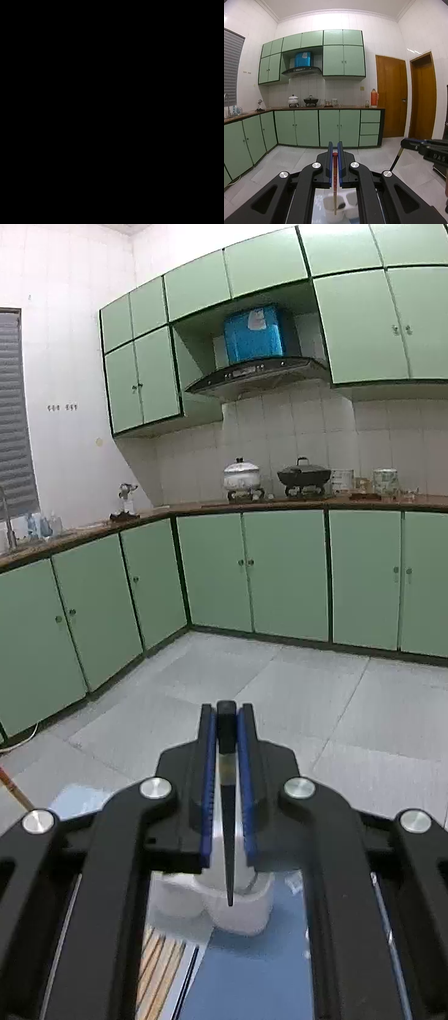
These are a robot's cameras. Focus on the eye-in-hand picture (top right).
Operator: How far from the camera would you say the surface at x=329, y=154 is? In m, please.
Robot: Around 0.097 m.
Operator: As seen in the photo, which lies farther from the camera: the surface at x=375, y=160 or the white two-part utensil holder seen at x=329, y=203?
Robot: The surface at x=375, y=160 is more distant.
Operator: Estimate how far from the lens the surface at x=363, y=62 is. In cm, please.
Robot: Its depth is about 178.1 cm.
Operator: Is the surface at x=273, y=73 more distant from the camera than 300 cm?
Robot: no
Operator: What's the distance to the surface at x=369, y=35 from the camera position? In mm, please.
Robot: Its depth is about 2103 mm.
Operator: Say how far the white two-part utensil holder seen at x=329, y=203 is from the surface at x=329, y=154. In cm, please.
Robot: About 31.6 cm, straight-line.
